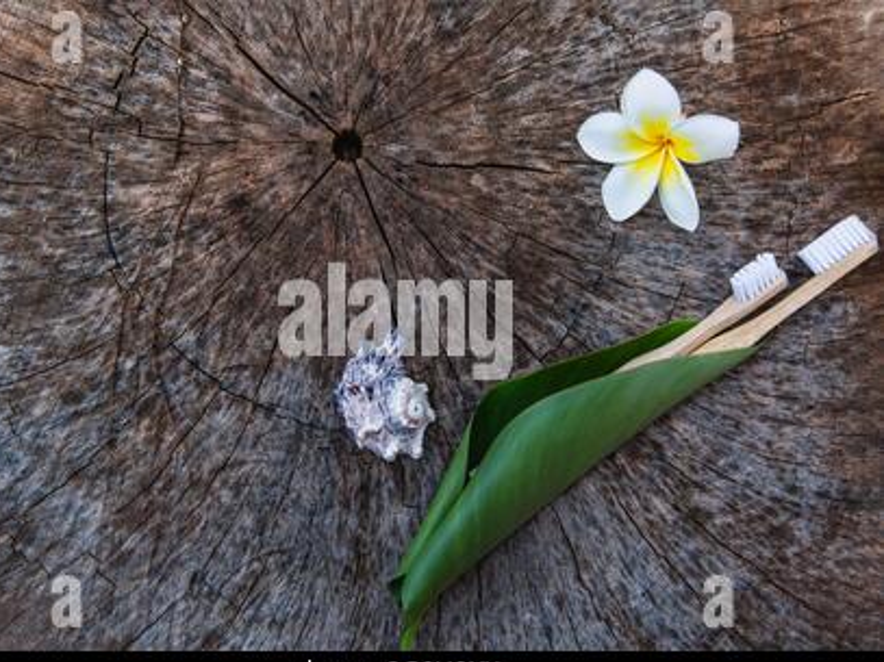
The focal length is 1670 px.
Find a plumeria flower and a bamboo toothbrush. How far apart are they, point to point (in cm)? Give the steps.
Plumeria flower: at (654, 150), depth ≈ 62.0 cm
Bamboo toothbrush: at (826, 274), depth ≈ 60.6 cm
Offset in the image plane ≈ 7.6 cm
Depth offset = 62.0 - 60.6 = 1.4 cm
Straight-line distance = √(offset in the image plane² + depth offset²) = √(7.6² + 1.4²) = 7.7 cm
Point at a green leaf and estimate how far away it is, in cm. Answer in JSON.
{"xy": [539, 452], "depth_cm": 59.2}
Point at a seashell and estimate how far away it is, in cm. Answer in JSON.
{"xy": [385, 402], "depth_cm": 60.8}
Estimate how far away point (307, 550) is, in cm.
61.5
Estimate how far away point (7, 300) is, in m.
0.612
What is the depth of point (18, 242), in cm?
61.1
